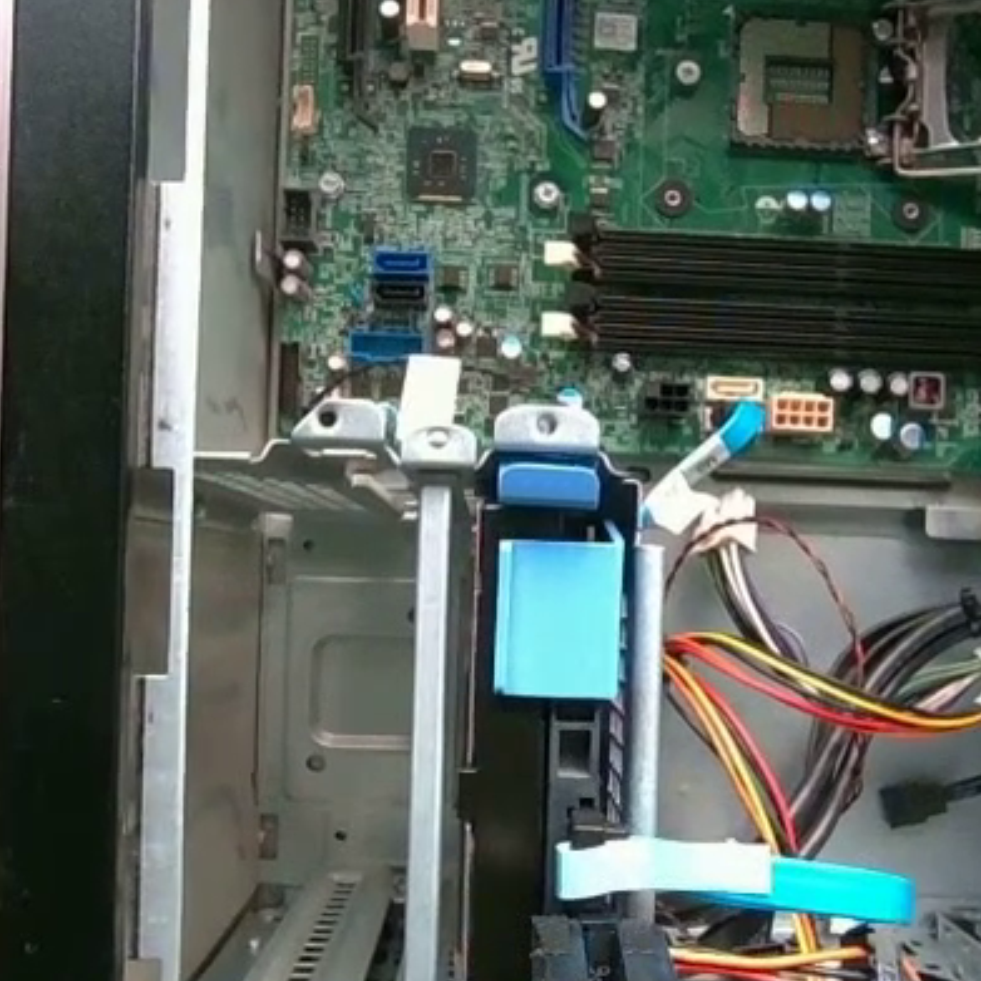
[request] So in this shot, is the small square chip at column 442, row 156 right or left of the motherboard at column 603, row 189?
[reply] left
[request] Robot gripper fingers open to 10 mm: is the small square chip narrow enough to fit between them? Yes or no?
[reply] no
